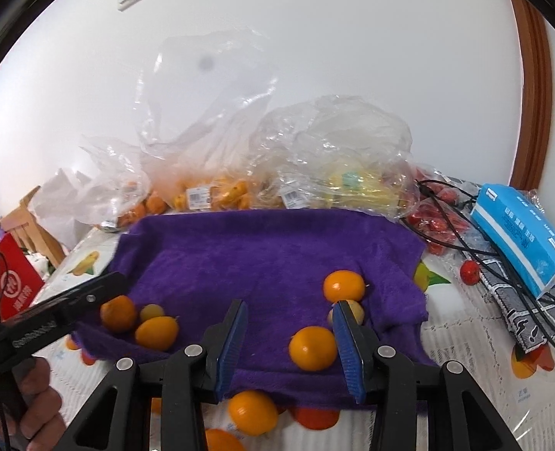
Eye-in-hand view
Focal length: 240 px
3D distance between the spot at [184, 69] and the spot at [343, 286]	31 centimetres
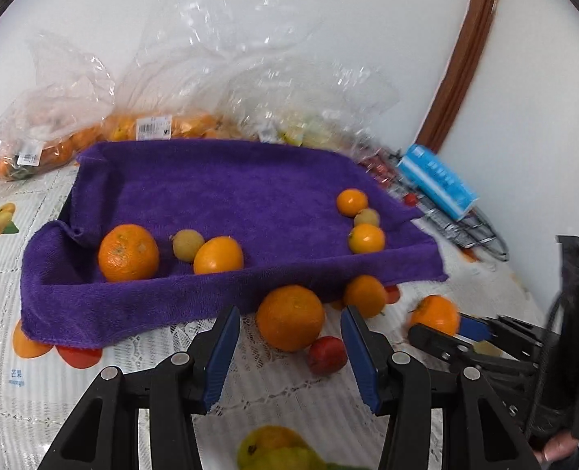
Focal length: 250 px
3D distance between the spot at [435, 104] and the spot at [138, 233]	73 centimetres
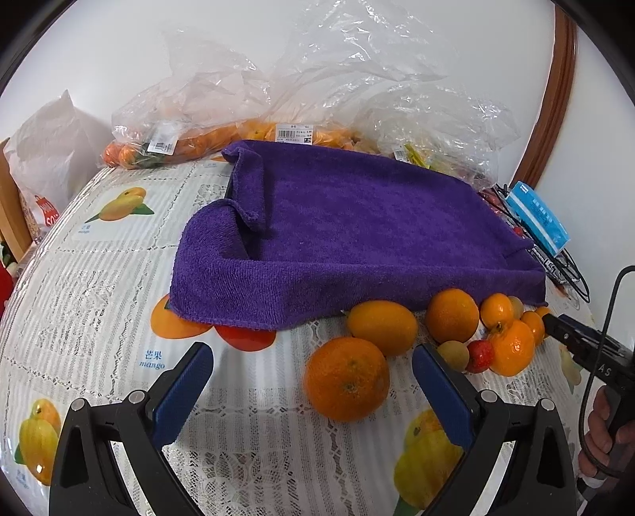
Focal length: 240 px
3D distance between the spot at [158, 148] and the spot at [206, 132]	7 centimetres
